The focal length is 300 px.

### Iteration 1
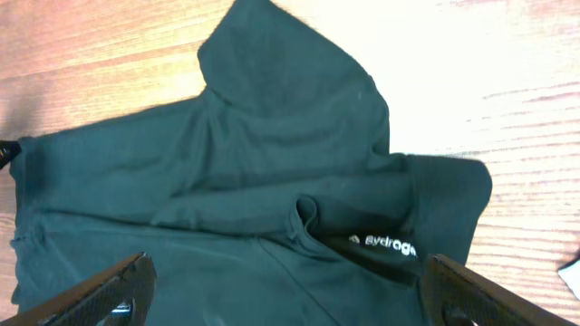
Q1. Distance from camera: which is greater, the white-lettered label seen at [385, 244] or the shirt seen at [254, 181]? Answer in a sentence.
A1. Comparing the shirt seen at [254, 181] and the white-lettered label seen at [385, 244], the more distant object is the shirt.


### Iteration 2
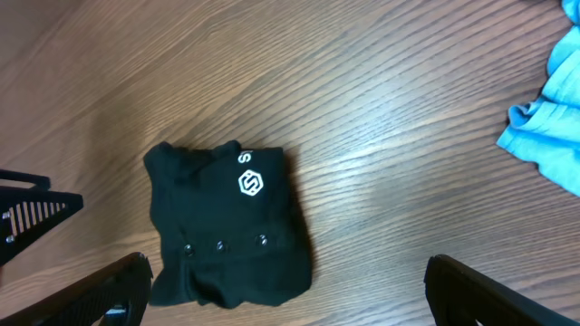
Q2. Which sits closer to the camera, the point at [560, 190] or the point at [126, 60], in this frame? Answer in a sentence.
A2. From the camera's viewpoint, the closer of the point at [560, 190] and the point at [126, 60] is the point at [560, 190].

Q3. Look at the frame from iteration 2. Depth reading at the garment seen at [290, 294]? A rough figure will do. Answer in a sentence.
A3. The depth at the garment seen at [290, 294] is 302 millimeters.

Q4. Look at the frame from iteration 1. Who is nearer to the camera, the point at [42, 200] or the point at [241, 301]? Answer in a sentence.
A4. Comparing how far the point at [42, 200] and the point at [241, 301] are from the camera, the nearer is the point at [241, 301].

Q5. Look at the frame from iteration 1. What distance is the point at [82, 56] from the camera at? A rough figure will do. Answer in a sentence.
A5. The camera is separated from the point at [82, 56] by 413 millimeters.

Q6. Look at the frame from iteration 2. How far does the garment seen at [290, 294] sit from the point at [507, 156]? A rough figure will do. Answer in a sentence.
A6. The distance separating the point at [507, 156] and the garment seen at [290, 294] is roughly 246 millimeters.

